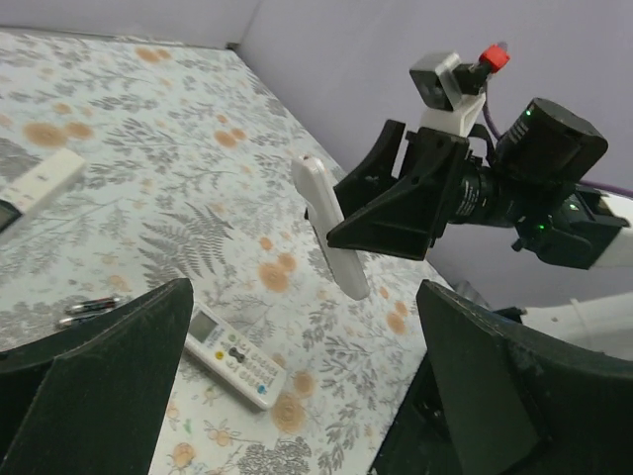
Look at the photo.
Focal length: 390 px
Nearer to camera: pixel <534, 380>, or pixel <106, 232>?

Pixel <534, 380>

